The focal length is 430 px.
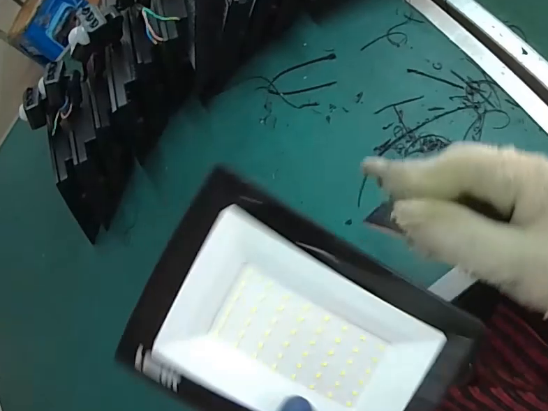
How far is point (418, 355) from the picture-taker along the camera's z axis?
235mm

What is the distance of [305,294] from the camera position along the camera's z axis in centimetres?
24.5

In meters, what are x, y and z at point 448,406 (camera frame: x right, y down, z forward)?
(0.202, 0.255, 0.463)

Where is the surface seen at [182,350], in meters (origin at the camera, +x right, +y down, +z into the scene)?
(-0.057, 0.079, 0.233)

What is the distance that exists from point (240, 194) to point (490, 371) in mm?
388

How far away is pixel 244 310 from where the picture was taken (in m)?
0.244

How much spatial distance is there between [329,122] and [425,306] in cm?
23.4

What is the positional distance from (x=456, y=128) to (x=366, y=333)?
0.211 metres

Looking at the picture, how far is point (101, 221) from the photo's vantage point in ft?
1.774

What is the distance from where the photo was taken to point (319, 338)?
24.4cm

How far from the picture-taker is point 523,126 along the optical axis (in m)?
0.326

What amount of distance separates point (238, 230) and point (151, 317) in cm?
7.0

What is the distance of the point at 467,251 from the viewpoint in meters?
0.194

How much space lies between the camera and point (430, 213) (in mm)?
202

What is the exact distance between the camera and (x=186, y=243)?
22.7 centimetres

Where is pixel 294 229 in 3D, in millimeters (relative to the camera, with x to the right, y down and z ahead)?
(11, 13, 239)
